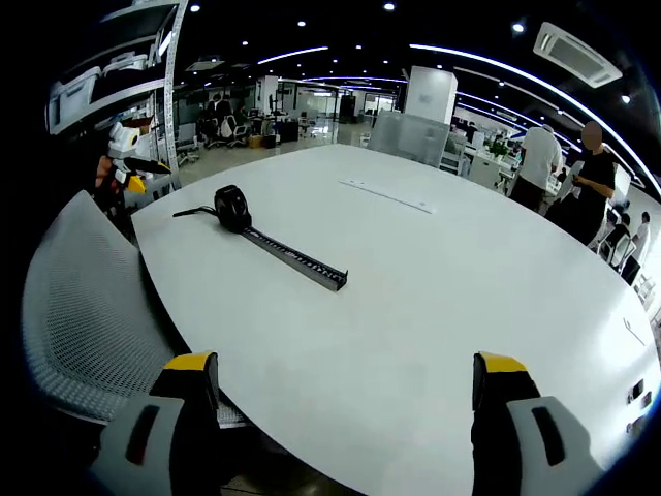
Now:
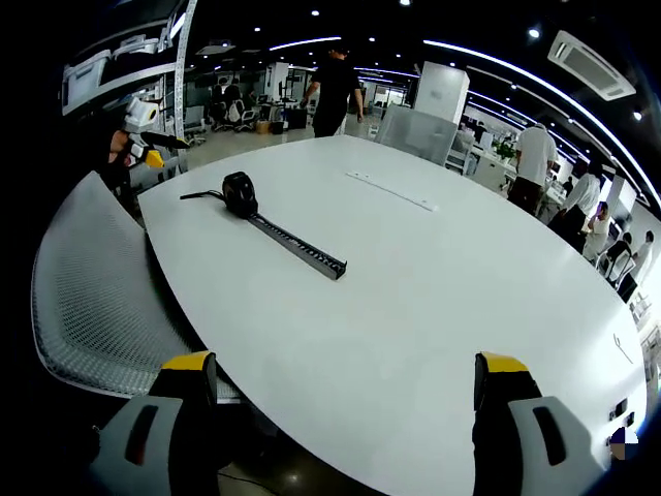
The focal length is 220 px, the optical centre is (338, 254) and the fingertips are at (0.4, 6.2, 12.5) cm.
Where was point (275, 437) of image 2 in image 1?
[282, 455]
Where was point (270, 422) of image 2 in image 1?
[271, 440]
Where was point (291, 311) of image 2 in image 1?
[291, 326]
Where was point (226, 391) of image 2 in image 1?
[229, 415]
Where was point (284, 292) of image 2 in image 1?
[283, 307]
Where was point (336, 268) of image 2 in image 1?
[336, 278]
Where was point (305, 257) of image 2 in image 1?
[303, 270]
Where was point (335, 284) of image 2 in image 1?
[335, 295]
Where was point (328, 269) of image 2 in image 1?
[329, 280]
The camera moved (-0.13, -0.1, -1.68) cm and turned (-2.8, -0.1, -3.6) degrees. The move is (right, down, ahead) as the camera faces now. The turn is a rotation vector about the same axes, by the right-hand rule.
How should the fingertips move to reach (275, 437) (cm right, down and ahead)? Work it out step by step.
In image 1: (282, 455)
Lens distortion: too large to triangulate
Estimated depth ≈ 17.3 cm
Right of the camera ≈ -7.1 cm
Down from the camera ≈ 20.5 cm
Offset = (right, down, depth) - fingertips = (-7.1, 20.5, 17.3) - (0.4, 6.2, 12.5) = (-7.5, 14.3, 4.8) cm
If I closed now, would that point be between the fingertips? no
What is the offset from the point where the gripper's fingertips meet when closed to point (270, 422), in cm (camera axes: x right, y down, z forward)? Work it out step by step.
In image 1: (271, 440)
Lens distortion: too large to triangulate
Estimated depth ≈ 17.9 cm
Right of the camera ≈ -7.5 cm
Down from the camera ≈ 18.3 cm
Offset = (right, down, depth) - fingertips = (-7.5, 18.3, 17.9) - (0.4, 6.2, 12.5) = (-7.9, 12.1, 5.4) cm
If I closed now, would that point be between the fingertips? no
